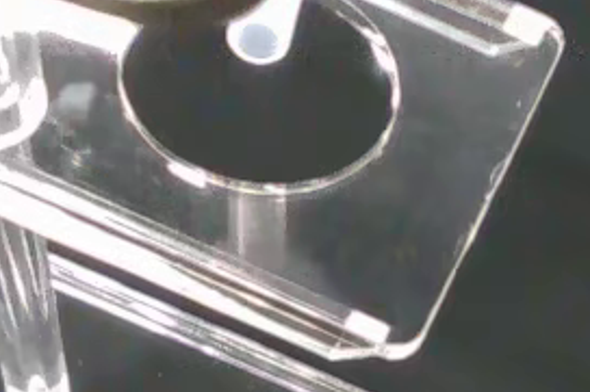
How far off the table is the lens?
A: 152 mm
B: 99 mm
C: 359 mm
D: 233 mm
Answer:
C
